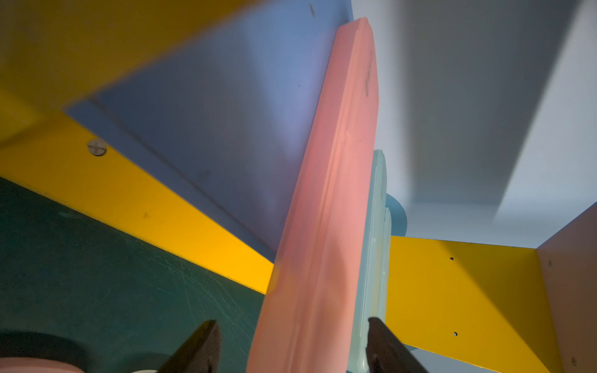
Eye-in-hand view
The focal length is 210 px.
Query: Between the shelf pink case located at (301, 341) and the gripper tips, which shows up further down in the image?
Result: the shelf pink case located at (301, 341)
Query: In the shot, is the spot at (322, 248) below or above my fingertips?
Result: above
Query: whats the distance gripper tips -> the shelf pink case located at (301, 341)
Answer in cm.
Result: ~3.2 cm
